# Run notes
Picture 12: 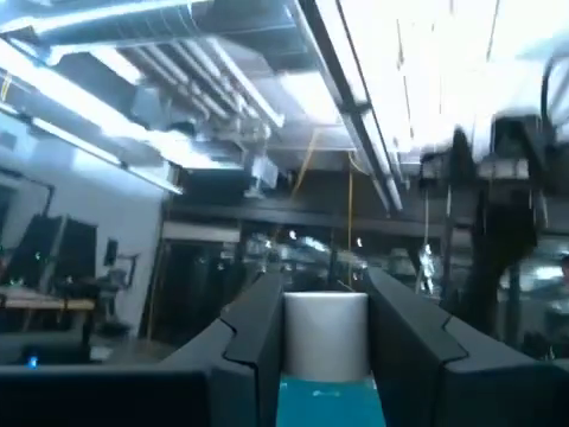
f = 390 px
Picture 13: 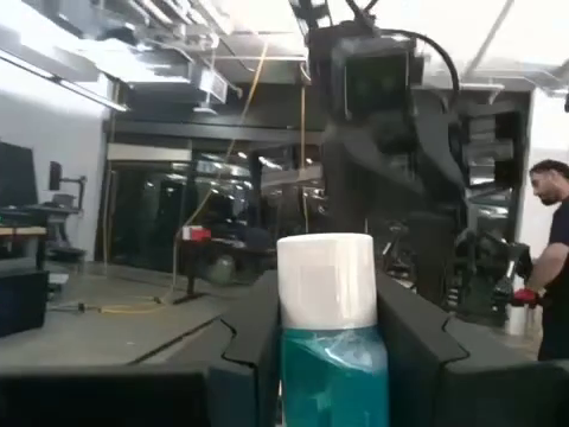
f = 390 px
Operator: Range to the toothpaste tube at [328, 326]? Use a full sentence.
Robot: The z-distance from the camera to the toothpaste tube at [328, 326] is 0.08 m.
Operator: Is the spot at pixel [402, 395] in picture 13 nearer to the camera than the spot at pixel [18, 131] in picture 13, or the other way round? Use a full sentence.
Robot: Out of the spot at pixel [18, 131] in picture 13 and the spot at pixel [402, 395] in picture 13, closest to the camera is the spot at pixel [402, 395] in picture 13.
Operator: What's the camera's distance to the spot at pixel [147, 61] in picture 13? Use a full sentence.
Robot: The distance from the camera to the spot at pixel [147, 61] in picture 13 is 4.45 m.
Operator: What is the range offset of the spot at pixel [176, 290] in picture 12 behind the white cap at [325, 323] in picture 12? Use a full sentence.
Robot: The offset in depth of the spot at pixel [176, 290] in picture 12 relative to the white cap at [325, 323] in picture 12 is 5.19 m.
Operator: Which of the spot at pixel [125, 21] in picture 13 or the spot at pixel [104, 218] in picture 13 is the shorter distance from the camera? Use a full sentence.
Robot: Looking at the spot at pixel [125, 21] in picture 13 and the spot at pixel [104, 218] in picture 13, what sits nearer the lens is the spot at pixel [125, 21] in picture 13.
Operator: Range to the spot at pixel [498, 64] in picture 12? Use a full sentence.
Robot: The distance between the lens and the spot at pixel [498, 64] in picture 12 is 2.86 m.
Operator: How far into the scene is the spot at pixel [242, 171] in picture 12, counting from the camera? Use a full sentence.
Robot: The spot at pixel [242, 171] in picture 12 lies at roughly 5.32 m from the camera.
